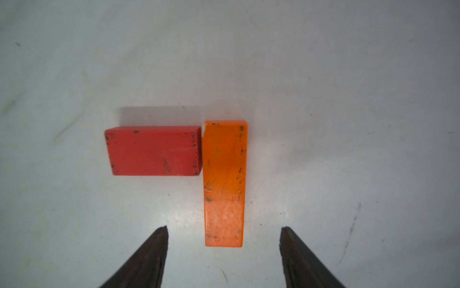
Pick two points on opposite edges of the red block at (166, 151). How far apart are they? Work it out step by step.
Physical span ≈ 6.0 cm
Endpoints: (107, 151), (201, 151)
Span in pixels = 201 − 107 = 94 px
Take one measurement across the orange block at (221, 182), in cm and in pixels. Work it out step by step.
Physical span ≈ 2.7 cm
Endpoints: (203, 182), (245, 184)
Span in pixels = √((245 − 203)² + (184 − 182)²) = 42 px
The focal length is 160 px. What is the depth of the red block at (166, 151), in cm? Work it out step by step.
Distance from the camera = focal length × physical span ÷ span in pixels = 160 × 6.0 ÷ 94 = 10.2 cm
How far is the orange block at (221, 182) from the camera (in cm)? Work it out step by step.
Distance from the camera = focal length × physical span ÷ span in pixels = 160 × 2.7 ÷ 42 = 10.3 cm
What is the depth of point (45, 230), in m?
0.137
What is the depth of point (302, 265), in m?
0.069
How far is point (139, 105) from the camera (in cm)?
10.9
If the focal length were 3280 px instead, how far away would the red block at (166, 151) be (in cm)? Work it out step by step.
Distance from the camera = focal length × physical span ÷ span in pixels = 3280 × 6.0 ÷ 94 = 209.4 cm
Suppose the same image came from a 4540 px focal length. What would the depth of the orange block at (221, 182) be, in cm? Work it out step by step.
Distance from the camera = focal length × physical span ÷ span in pixels = 4540 × 2.7 ÷ 42 = 291.9 cm
